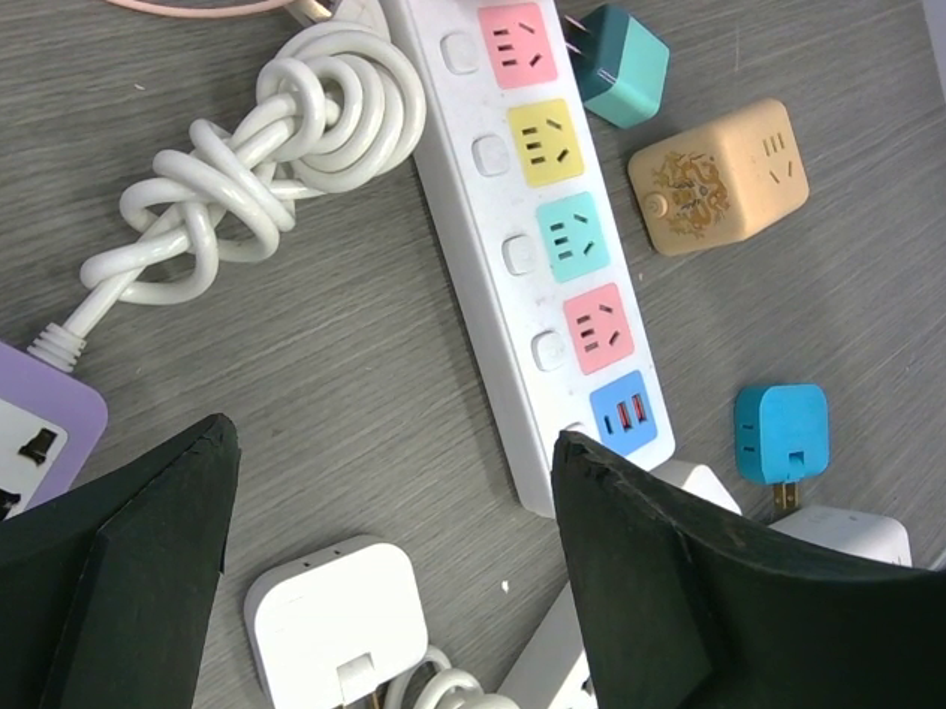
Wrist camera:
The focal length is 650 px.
Which way would you flick the white square adapter at pixel [334, 614], right or left from the camera's view, to shrink its gap to the tan cube adapter at pixel [717, 178]?
[A] right [B] left

A

To make 'the white square adapter at pixel [334, 614] is ___ the camera than the teal adapter at pixel [779, 410]' true, which would you put in the blank, farther from or closer to?
[A] closer to [B] farther from

A

To make the white square adapter at pixel [334, 614] as far from the camera as the teal adapter at pixel [779, 410], which way would the white square adapter at pixel [334, 614] need to move, toward the camera or away from the camera?
[A] away from the camera [B] toward the camera

A

To keep the teal adapter at pixel [779, 410] from colliding with the white square adapter at pixel [334, 614], which sideways direction in the image should it not be moved, right or left?
[A] right [B] left

B

Is more or less of the tan cube adapter at pixel [717, 178] found on the photo's right half than on its left half?
[A] more [B] less

A

